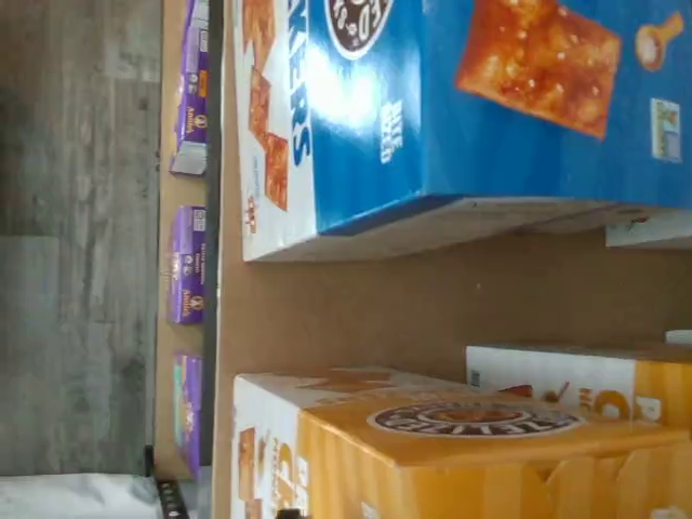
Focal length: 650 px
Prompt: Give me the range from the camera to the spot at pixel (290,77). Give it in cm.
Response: 22.7 centimeters

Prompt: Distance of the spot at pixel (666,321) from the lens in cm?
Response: 41.2 centimeters

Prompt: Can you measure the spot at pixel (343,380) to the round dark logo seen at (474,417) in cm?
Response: 10.9 centimeters

